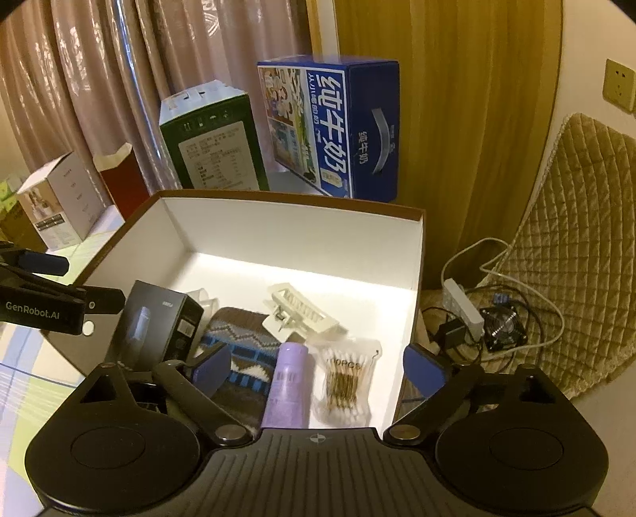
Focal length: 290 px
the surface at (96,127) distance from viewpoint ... 106 centimetres
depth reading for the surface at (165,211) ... 37 centimetres
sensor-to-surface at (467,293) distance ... 73 centimetres
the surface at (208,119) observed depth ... 33 centimetres
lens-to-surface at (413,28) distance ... 36 centimetres
